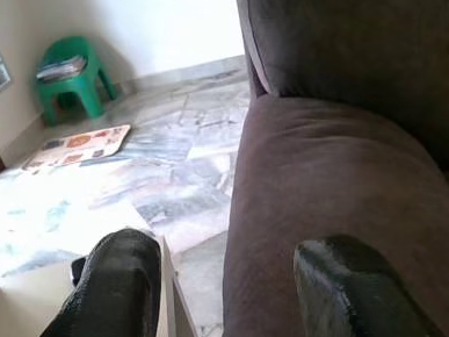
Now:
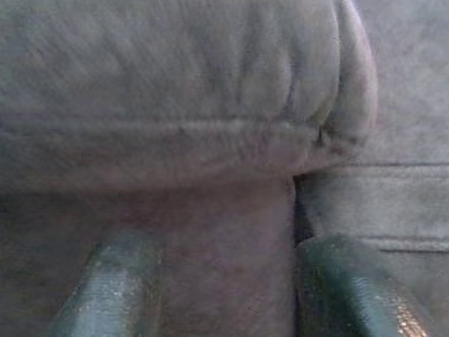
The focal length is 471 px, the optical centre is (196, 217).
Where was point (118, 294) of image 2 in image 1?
moved
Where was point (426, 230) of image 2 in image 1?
out of view
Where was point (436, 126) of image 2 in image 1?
out of view
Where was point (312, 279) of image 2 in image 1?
on the gripper
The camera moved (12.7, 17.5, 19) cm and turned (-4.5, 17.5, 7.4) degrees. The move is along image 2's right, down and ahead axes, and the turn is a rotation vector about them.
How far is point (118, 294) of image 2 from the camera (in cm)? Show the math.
In image 1: it moved, so can't triangulate
Estimated depth ~ 6.8 cm
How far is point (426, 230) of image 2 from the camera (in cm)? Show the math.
In image 1: out of view, so can't triangulate
Estimated depth ~ 23.2 cm
